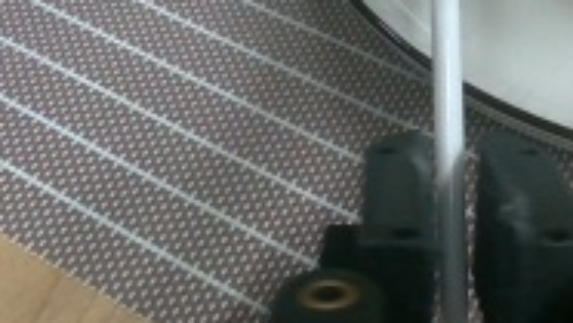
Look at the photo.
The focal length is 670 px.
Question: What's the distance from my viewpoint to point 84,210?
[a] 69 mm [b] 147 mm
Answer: b

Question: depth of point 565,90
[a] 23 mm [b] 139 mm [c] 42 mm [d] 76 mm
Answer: b

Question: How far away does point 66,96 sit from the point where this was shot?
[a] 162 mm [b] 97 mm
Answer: a

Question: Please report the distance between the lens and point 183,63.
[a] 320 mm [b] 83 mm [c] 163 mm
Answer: c

